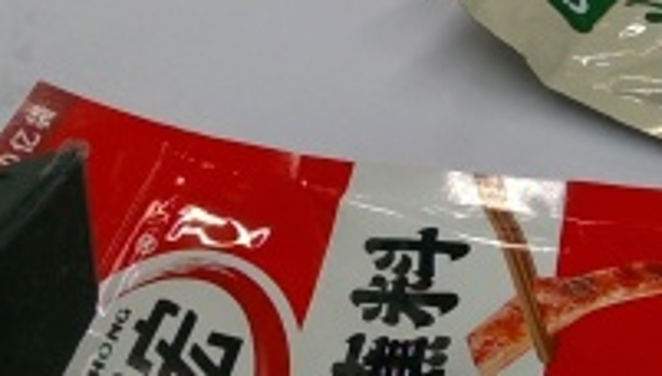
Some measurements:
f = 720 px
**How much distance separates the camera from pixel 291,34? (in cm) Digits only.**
25.3

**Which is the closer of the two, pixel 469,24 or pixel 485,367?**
pixel 485,367

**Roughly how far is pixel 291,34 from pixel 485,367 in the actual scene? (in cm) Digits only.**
14.3

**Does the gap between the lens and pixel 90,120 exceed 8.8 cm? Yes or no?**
yes

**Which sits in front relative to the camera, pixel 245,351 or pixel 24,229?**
pixel 24,229

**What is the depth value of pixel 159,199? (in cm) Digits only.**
20.4

